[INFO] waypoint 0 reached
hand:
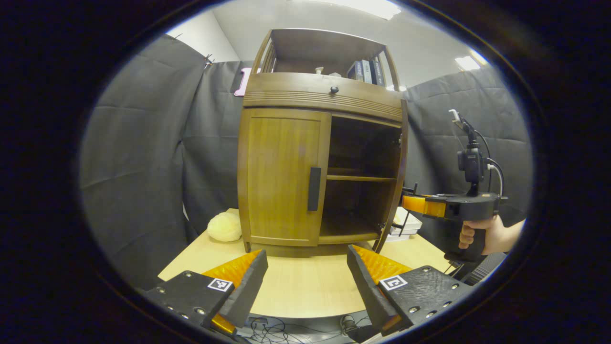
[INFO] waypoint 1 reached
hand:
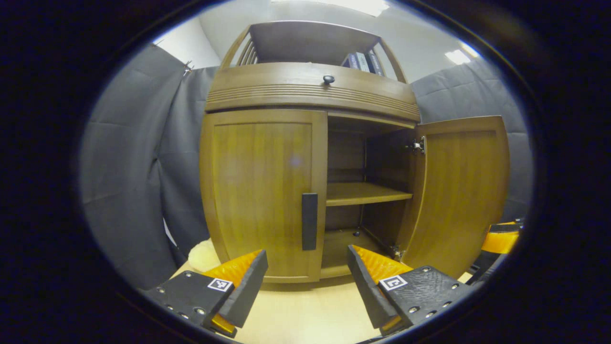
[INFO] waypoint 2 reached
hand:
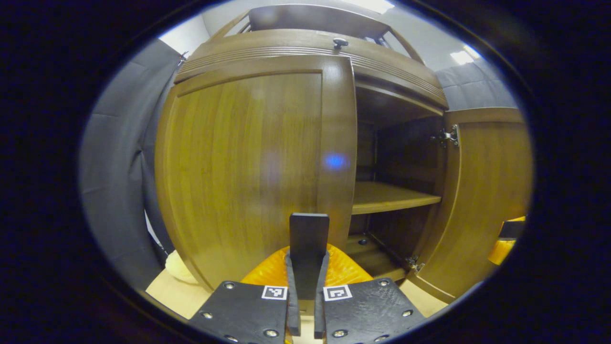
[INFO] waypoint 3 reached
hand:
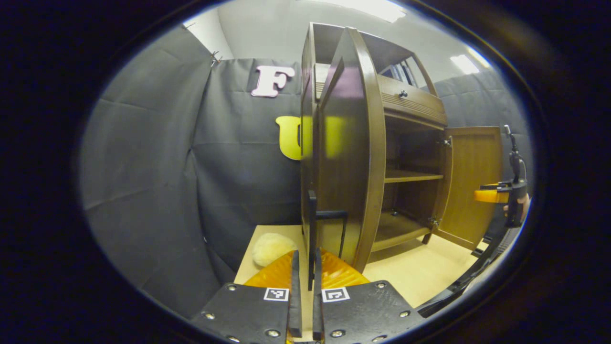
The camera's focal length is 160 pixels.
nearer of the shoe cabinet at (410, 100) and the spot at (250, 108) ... The shoe cabinet at (410, 100).
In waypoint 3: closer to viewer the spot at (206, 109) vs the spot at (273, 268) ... The spot at (273, 268).
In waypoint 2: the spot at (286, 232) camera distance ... 16.3 centimeters.
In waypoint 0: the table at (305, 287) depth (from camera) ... 39.3 centimeters.
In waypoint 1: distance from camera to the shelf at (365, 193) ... 42.2 centimeters.
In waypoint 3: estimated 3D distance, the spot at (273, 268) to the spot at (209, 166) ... 85.7 centimeters.
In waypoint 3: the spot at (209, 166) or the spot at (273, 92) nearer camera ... The spot at (209, 166).
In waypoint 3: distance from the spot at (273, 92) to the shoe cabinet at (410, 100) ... 84.0 centimeters.
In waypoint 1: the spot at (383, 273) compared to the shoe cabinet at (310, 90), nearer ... The spot at (383, 273).
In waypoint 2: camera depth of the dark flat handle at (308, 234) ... 12.5 centimeters.
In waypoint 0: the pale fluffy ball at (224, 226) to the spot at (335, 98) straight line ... 73.3 centimeters.
